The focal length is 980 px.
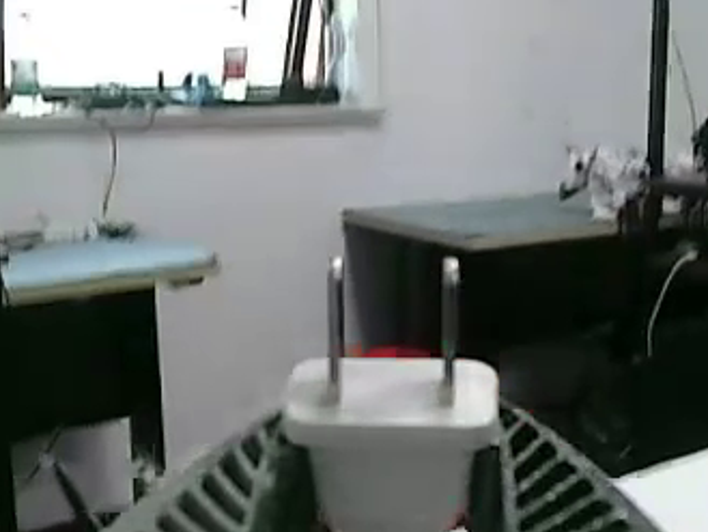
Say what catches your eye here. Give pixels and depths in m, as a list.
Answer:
- two-prong plug [388, 455]: 0.117 m

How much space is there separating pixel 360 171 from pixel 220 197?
317 mm

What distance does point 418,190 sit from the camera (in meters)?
2.179

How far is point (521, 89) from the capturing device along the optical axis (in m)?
2.238

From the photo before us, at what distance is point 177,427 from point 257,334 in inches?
9.73

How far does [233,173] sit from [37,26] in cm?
46.1

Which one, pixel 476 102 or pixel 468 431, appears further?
pixel 476 102

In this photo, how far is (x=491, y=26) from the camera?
2173 mm

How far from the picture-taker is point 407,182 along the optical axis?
2.165 metres

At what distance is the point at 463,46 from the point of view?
7.064 ft

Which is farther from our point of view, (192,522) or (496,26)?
(496,26)

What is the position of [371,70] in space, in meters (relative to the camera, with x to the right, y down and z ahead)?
(0.036, -0.416, 2.059)

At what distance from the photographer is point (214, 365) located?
6.731ft

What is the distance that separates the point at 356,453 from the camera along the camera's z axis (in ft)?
0.384

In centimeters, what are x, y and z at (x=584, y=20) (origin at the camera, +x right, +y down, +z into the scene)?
(54.2, -57.7, 227.4)

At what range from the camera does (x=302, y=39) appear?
2.057 m

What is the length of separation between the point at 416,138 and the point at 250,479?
2.071 metres
